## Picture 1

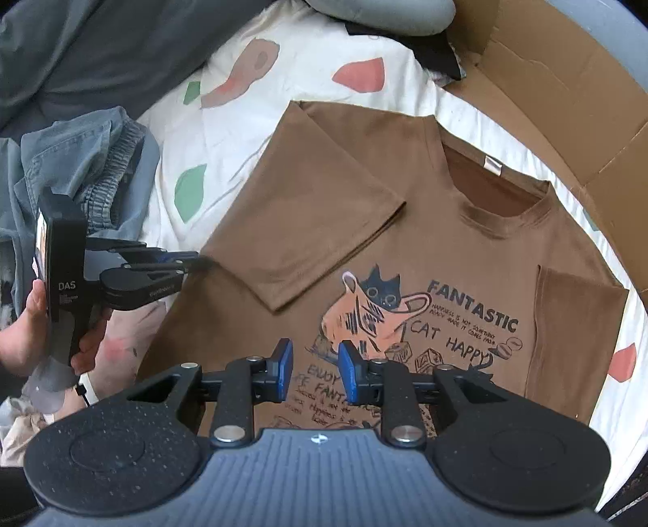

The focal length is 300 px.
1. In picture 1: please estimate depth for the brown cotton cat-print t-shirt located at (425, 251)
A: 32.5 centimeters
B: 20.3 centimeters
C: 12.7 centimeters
A
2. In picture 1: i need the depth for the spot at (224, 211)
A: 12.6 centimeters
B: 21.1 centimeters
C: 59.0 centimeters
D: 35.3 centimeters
D
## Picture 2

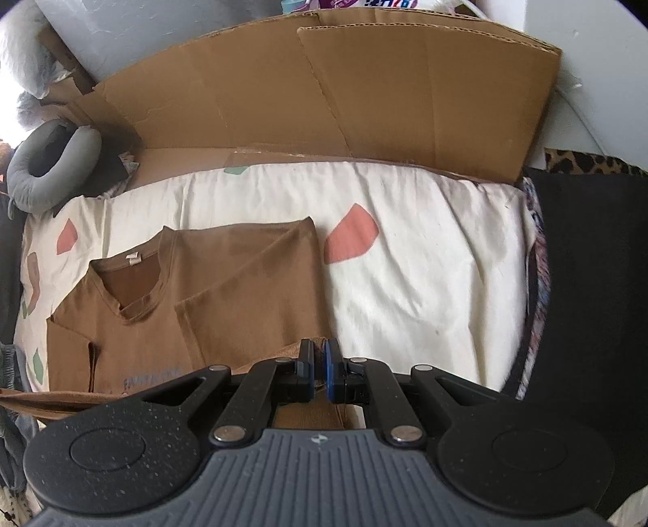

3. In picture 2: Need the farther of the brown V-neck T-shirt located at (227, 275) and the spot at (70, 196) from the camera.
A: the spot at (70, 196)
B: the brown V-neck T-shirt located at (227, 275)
A
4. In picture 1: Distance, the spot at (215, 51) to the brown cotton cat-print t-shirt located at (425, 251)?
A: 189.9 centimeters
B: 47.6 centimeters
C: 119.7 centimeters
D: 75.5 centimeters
B
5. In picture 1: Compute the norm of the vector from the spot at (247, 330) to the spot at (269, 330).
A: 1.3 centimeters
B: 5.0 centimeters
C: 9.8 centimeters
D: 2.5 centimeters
D
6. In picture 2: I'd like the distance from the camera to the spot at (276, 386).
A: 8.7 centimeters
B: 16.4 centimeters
A
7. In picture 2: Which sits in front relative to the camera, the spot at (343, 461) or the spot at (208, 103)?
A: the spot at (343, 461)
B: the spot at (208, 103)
A
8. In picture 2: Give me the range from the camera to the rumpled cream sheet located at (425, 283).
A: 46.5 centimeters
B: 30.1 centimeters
B
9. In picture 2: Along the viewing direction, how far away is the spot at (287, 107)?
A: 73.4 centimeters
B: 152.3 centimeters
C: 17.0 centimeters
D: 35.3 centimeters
D
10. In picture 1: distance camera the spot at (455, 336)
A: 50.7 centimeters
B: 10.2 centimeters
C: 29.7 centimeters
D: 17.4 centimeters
C
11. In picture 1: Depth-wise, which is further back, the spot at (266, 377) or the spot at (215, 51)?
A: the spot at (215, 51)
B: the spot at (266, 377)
A
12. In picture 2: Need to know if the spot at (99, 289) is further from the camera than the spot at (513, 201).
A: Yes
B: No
A
